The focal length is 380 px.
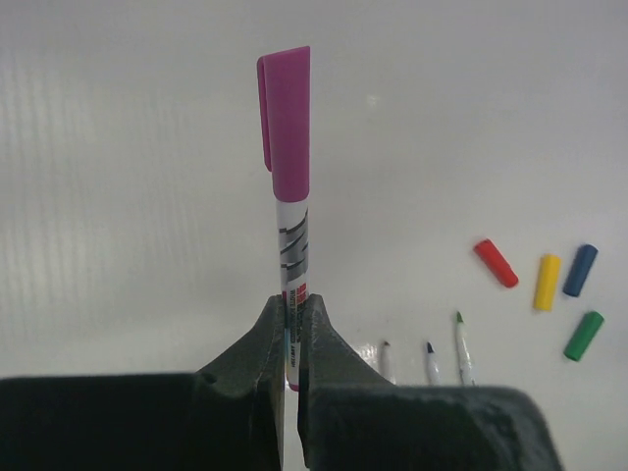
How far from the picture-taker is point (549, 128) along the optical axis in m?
0.29

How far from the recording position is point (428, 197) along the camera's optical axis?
0.829ft

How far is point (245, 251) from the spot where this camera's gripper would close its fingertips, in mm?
75

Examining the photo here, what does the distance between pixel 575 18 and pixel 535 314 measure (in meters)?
0.23

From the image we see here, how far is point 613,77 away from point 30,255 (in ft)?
1.40

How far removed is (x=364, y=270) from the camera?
0.781ft

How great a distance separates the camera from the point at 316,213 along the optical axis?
22.7 cm

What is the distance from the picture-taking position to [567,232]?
297 millimetres

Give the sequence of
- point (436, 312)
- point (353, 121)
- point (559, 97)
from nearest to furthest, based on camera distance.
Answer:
point (353, 121) → point (436, 312) → point (559, 97)

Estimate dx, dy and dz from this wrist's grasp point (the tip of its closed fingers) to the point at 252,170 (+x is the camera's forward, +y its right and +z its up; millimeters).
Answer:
(65, -29, 63)

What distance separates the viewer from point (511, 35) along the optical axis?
27.5 cm

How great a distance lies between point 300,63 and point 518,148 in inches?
9.53

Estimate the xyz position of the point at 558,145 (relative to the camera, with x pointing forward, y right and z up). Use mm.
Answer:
(293, 186, 72)

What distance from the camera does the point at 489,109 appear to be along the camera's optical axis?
0.27m

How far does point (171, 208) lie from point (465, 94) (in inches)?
8.15

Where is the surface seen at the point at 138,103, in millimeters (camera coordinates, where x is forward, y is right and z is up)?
(193, -92, 69)

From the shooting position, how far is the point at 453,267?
0.26m

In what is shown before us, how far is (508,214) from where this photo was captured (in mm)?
277

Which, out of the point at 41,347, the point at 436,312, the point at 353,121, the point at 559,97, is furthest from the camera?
the point at 559,97

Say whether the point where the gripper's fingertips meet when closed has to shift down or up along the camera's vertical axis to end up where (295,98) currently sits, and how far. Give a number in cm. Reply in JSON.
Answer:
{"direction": "up", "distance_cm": 6.0}

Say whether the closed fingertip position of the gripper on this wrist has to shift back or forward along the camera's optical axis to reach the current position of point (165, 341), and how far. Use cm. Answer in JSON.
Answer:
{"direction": "forward", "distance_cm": 5.1}

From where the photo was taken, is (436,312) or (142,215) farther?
(436,312)

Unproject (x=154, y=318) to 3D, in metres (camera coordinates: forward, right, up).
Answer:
(0.197, -0.085, -0.041)

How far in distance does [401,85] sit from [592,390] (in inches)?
11.36

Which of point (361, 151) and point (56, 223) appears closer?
point (56, 223)

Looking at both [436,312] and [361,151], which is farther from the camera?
[436,312]

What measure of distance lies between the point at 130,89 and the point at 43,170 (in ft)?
0.19
